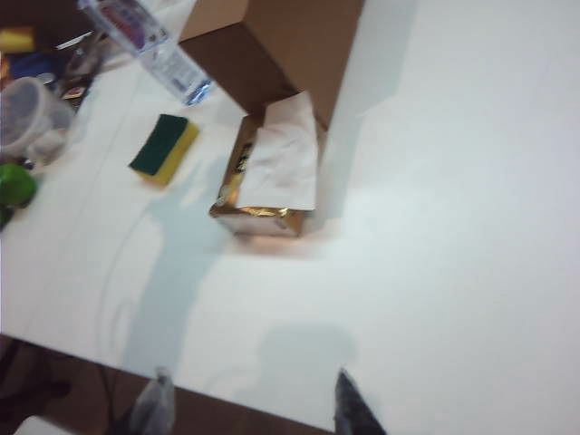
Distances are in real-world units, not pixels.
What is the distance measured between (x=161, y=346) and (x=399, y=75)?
42.6 centimetres

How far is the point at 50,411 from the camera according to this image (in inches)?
65.29

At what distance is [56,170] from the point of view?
2.720 feet

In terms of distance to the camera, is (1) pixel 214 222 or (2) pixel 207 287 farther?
(1) pixel 214 222

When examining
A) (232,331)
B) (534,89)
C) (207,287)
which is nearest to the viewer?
(534,89)

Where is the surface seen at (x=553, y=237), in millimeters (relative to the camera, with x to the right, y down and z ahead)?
(208, 18, 334)

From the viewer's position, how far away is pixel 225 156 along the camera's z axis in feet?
1.920

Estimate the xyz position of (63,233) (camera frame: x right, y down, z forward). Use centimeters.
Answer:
(-39.8, 3.0, 71.3)

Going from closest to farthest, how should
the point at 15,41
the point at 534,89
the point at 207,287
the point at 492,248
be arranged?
the point at 492,248
the point at 534,89
the point at 207,287
the point at 15,41

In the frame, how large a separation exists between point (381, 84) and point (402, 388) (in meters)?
0.337

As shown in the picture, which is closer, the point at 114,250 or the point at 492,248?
the point at 492,248

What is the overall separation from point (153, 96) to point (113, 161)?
141mm

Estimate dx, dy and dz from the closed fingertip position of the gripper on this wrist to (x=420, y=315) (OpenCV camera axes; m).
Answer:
(0.118, 0.050, 0.264)

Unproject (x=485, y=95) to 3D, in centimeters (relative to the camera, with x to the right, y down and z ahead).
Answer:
(19.2, -12.2, 41.9)

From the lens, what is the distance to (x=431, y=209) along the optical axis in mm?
396

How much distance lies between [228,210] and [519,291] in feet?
0.939

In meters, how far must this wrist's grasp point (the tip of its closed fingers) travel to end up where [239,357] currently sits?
0.357

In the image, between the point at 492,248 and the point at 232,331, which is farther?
the point at 232,331

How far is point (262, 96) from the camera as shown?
1.549ft

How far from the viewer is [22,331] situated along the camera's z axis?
649 millimetres

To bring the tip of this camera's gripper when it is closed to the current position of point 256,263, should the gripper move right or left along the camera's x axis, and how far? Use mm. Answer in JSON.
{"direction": "left", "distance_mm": 35}

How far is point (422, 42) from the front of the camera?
19.29 inches

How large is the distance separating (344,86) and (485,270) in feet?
0.953

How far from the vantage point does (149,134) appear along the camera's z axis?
65.7cm

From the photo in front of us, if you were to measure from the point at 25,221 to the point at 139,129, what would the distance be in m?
0.301

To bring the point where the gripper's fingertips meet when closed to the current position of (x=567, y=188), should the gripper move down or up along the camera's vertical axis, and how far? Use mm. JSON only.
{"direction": "up", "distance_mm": 60}

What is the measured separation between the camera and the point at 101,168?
0.746 meters
